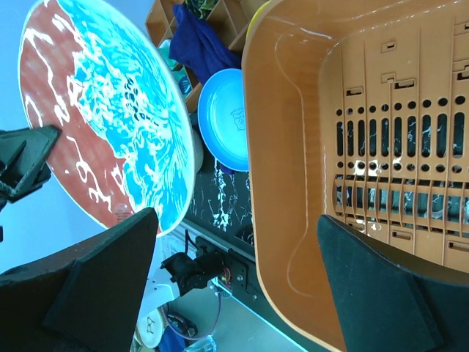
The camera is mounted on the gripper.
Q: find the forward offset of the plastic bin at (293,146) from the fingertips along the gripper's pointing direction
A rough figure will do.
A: 8 in.
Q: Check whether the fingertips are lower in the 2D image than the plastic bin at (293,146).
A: Yes.
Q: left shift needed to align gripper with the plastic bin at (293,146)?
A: No.
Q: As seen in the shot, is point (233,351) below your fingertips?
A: Yes.
